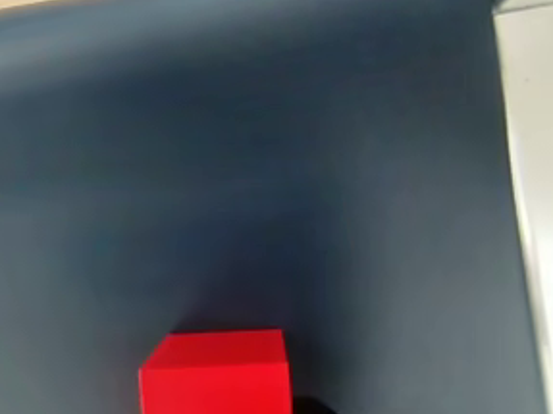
The distance between the camera and the surface at column 471, row 378 comes out to 13.3 centimetres.
The surface at column 207, row 76 lies at roughly 12.3 centimetres from the camera.
The distance between the camera and the surface at column 315, row 253 comes out to 12.8 centimetres.
The depth at the surface at column 257, row 147 is 12.5 centimetres.
